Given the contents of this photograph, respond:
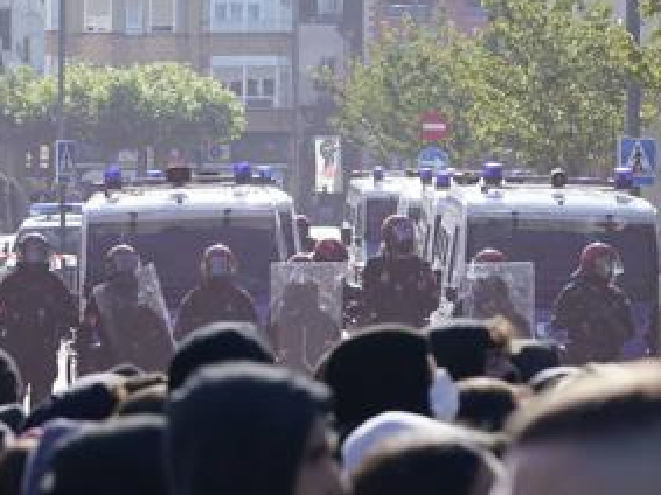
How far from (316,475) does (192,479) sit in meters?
0.24

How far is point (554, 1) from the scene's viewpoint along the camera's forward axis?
54943 millimetres

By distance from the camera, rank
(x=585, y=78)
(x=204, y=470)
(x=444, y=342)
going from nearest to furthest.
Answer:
(x=204, y=470), (x=444, y=342), (x=585, y=78)

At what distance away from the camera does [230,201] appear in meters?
25.7

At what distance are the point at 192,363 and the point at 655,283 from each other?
58.3 feet

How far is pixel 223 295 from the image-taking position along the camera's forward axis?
76.5 feet

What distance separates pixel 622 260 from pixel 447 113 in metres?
46.9

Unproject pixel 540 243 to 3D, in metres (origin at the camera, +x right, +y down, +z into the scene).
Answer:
(1.64, -0.03, 25.59)

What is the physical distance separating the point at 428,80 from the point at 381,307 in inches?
1995

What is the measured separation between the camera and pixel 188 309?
23.2 m

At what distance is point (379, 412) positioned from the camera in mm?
7590

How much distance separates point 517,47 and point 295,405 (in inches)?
1885

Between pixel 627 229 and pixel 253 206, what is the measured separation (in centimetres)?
292

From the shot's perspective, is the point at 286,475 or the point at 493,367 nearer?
the point at 286,475

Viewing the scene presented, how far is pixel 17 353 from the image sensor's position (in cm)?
2333

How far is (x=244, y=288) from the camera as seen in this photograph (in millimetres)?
24886

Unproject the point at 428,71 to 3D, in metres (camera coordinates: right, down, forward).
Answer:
(2.22, -3.99, 74.40)

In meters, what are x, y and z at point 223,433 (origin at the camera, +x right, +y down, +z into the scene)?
(-0.16, 0.28, 4.87)

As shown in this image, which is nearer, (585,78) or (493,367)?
(493,367)

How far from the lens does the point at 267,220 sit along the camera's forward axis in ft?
84.0

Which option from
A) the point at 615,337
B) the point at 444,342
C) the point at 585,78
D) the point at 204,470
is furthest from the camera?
the point at 585,78

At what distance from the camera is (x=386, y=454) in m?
5.29

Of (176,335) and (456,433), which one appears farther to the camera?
(176,335)
